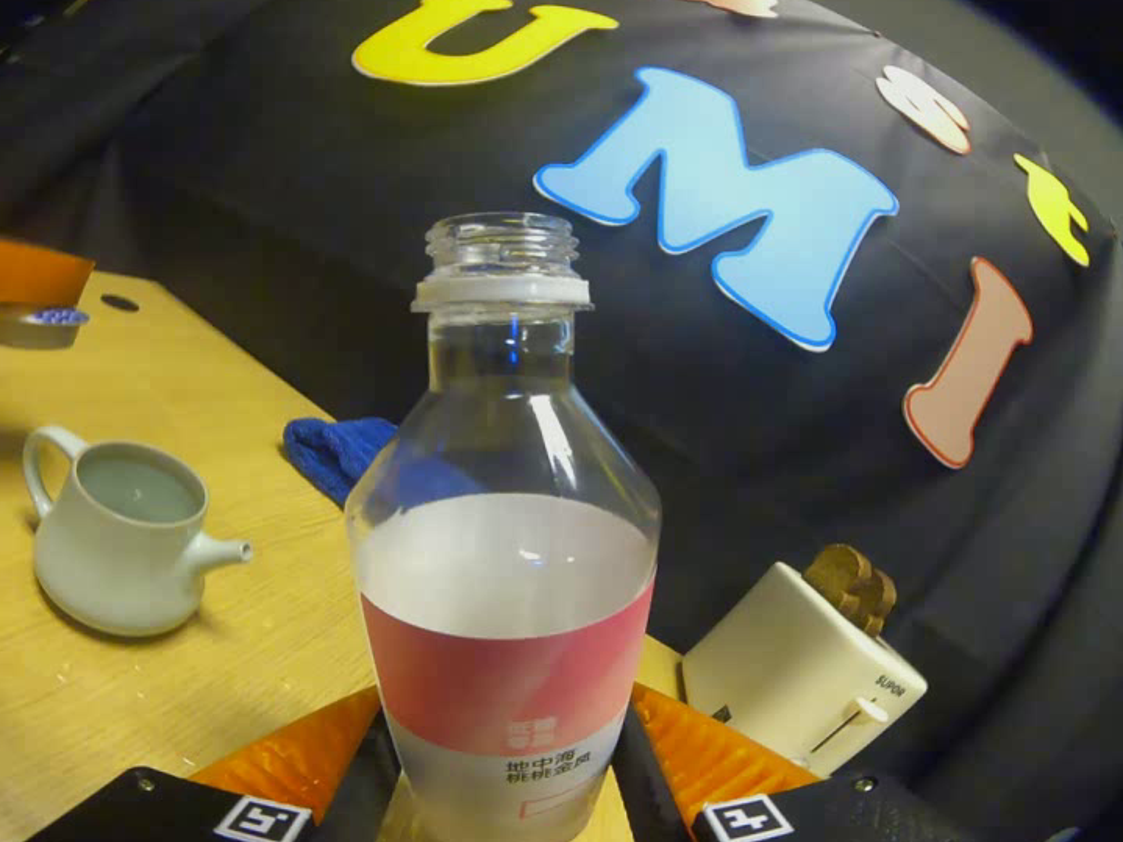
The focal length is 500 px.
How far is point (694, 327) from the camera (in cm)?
44.1
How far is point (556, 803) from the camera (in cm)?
9.1
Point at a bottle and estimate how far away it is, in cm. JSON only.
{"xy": [503, 505], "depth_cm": 7.3}
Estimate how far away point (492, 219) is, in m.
0.07
